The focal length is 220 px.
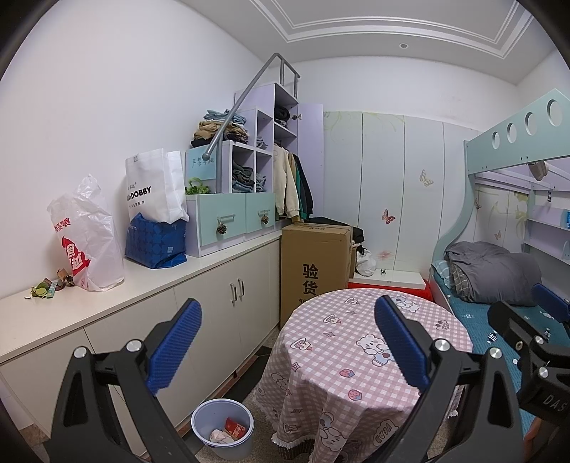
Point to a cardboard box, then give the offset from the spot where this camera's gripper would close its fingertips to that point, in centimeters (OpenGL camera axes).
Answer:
(314, 264), offset (17.8, -13.5, -129.6)

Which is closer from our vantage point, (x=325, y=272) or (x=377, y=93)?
(x=325, y=272)

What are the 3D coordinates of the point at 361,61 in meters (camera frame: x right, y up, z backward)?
(0.773, 1.830, -1.613)

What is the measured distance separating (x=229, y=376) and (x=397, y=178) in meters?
2.003

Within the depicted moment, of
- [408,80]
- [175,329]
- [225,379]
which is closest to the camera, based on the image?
[175,329]

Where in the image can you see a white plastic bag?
(87, 235)

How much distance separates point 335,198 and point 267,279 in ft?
3.431

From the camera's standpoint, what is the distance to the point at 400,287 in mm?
1598

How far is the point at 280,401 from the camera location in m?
0.575

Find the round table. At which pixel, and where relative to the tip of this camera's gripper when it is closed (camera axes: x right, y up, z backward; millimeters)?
(360, 360), offset (172, -250, -304)

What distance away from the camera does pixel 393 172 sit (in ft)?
5.724

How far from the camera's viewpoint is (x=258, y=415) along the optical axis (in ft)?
2.799

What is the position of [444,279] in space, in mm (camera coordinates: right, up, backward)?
(1295, -340, -1447)

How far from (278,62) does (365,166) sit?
4.722ft

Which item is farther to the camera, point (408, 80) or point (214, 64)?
point (408, 80)

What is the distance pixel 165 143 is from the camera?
105.6 cm

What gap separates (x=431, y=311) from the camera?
0.609 meters

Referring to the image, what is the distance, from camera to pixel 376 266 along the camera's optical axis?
6.373 feet

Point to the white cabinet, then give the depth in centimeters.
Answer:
(214, 310), 92.9 centimeters

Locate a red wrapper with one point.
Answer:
(235, 427)

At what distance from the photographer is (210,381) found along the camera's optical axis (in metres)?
0.902

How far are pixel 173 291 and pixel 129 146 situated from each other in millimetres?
797
